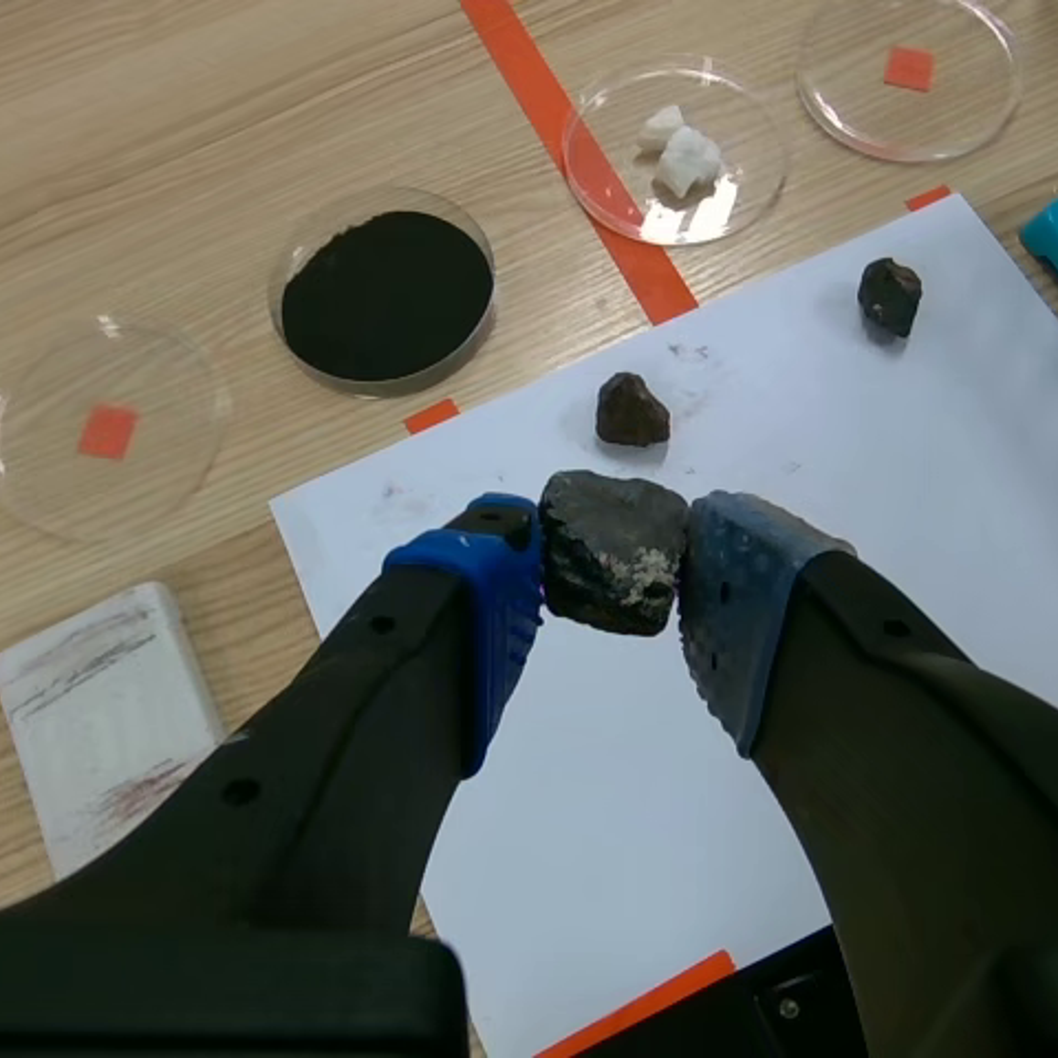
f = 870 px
Query: distance from camera to the smaller stone near (x=631, y=417)?
Result: The camera depth at the smaller stone near (x=631, y=417) is 31 cm.
Query: What's the range from the camera to the small dark mineral near (x=611, y=534)?
Result: Seen from the camera, the small dark mineral near (x=611, y=534) lies at a depth of 14 cm.
Query: Determine whether the smaller stone near (x=631, y=417) is narrower than 5 cm. (Y/N)
Result: Y
Query: What's the camera depth reading for the white paper sheet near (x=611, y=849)?
Result: The distance between the lens and the white paper sheet is 27 cm.
